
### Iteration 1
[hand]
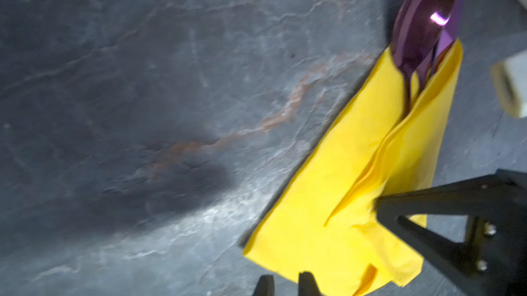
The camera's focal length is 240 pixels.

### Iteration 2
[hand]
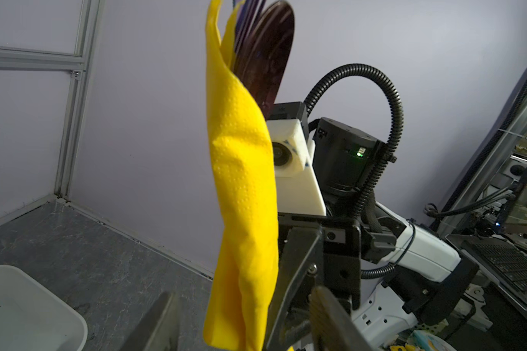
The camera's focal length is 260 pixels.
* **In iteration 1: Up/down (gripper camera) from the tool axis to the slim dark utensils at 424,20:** up
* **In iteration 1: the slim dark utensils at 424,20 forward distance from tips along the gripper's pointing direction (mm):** 88
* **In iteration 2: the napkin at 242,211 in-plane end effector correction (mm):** right 2 / up 24
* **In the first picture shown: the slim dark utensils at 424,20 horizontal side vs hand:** right
